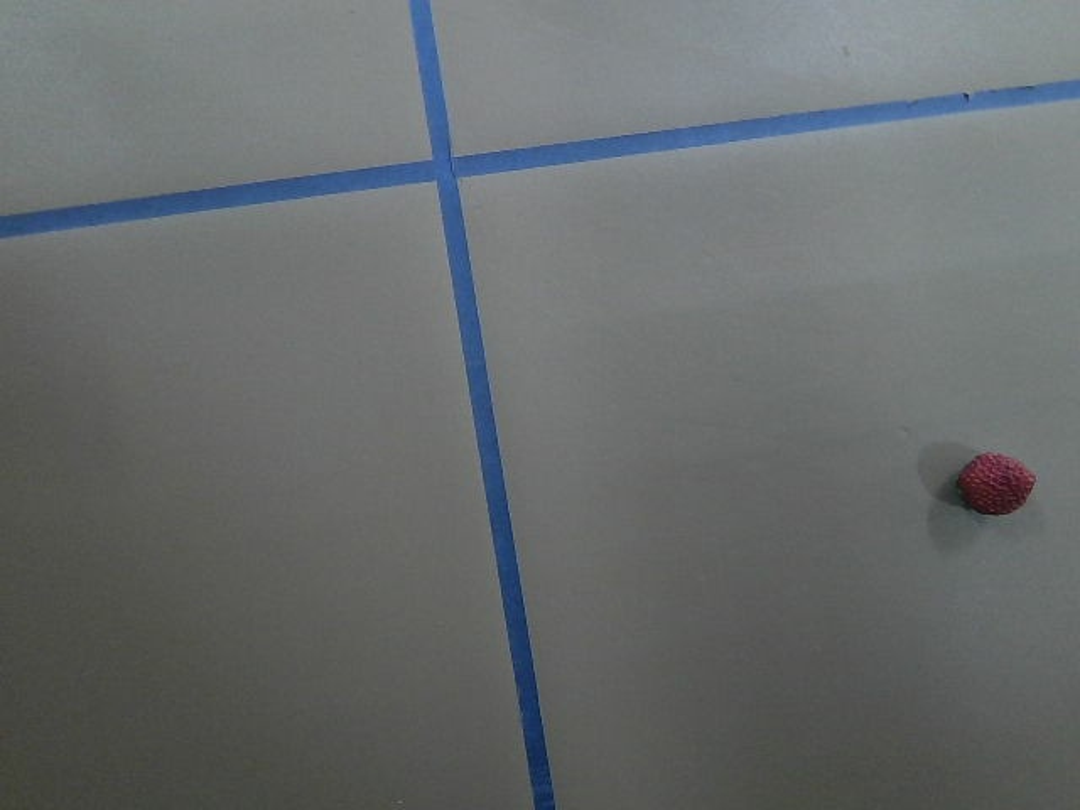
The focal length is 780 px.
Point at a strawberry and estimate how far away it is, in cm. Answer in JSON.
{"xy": [996, 485], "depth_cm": 38.1}
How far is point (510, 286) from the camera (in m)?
0.380
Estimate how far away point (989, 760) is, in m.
0.398
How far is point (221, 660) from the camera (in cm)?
36.8
